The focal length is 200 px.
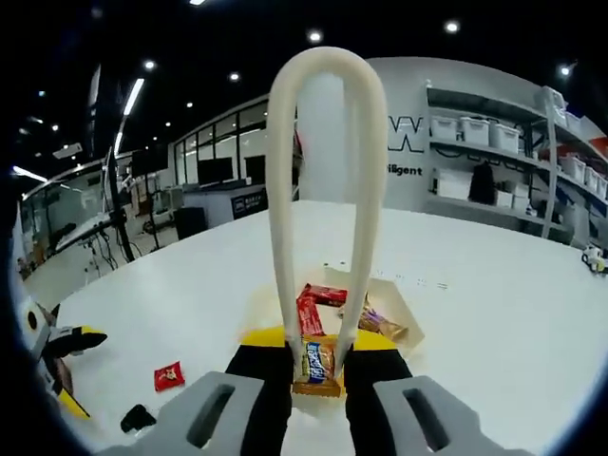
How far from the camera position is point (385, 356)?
73 millimetres

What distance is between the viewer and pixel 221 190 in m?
2.029

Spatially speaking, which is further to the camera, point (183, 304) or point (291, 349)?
point (183, 304)

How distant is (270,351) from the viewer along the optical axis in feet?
0.246

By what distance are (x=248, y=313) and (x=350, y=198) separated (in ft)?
8.007

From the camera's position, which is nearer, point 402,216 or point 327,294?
point 327,294

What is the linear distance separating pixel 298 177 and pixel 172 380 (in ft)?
8.857

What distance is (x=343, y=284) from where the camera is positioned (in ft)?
0.979

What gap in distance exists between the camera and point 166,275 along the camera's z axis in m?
0.351

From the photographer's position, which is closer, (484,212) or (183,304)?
(183,304)

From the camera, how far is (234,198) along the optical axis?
201.0 centimetres

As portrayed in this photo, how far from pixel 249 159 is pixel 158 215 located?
2326 millimetres

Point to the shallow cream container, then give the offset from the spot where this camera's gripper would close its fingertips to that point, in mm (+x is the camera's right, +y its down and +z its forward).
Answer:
(397, 296), offset (99, 23, 118)

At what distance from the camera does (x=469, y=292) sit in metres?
0.272

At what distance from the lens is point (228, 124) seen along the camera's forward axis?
12.344ft

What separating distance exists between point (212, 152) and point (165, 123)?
5.460 ft

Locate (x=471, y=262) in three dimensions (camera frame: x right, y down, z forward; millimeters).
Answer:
(371, 58, 368)

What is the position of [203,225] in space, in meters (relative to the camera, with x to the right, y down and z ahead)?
(-1.401, -0.161, 2.250)
